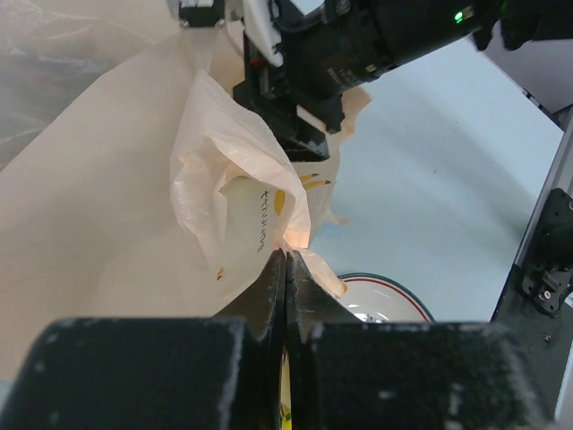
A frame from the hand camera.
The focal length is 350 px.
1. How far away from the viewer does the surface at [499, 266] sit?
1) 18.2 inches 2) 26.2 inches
1) 18.2 inches
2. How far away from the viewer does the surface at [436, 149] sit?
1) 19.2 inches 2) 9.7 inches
1) 19.2 inches
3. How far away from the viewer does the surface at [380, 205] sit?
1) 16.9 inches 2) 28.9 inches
1) 16.9 inches
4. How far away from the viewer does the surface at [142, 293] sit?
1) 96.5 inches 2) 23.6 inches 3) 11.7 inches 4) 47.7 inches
3) 11.7 inches
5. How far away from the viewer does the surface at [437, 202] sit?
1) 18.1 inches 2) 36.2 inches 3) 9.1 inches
1) 18.1 inches
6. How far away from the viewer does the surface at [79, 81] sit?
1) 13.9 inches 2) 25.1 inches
1) 13.9 inches
